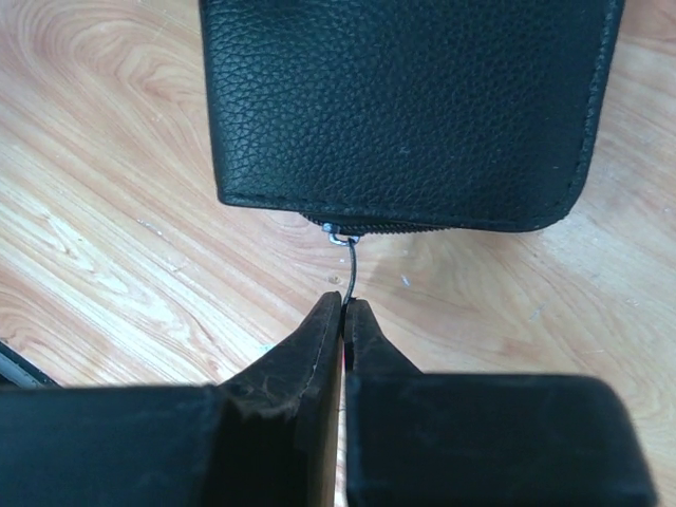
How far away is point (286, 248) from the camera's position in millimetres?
177

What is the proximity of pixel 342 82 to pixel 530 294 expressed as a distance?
0.303 feet

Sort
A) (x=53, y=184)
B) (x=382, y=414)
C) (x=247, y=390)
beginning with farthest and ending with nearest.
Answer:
(x=53, y=184) > (x=247, y=390) > (x=382, y=414)

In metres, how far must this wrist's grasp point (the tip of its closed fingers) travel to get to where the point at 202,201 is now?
0.076

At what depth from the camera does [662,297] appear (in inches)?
5.32

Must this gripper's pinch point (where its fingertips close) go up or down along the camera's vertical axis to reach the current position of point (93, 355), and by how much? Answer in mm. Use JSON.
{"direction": "down", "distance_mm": 34}

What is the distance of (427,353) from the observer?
0.169m

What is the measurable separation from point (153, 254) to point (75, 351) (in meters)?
0.082

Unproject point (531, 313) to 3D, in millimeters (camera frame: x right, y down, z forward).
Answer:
(66, 20, 151)

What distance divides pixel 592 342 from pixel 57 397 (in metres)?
0.156

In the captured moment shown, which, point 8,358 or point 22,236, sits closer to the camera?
point 22,236

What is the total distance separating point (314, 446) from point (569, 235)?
0.111 meters

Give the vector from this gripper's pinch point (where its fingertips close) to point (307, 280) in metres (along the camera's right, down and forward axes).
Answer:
(-0.014, -0.007, 0.029)

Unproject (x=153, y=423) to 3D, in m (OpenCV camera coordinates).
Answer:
(-0.013, 0.012, 0.033)

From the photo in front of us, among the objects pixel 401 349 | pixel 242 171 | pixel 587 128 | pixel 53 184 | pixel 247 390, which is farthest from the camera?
pixel 53 184

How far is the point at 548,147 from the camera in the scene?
10.8 cm

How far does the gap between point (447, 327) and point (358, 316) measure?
56mm

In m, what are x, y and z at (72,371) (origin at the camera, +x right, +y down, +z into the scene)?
(-0.138, 0.061, 0.243)

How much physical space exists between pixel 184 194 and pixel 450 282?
0.362 feet

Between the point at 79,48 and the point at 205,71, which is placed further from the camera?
the point at 79,48

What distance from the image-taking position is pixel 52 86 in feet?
0.631

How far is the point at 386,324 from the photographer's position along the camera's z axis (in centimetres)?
17.2

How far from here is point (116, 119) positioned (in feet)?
0.611

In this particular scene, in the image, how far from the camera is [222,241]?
18.6cm

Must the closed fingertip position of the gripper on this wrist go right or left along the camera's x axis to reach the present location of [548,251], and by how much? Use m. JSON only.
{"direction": "right", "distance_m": 0.066}

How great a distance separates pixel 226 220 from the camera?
183 millimetres

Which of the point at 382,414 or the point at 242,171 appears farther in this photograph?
the point at 242,171
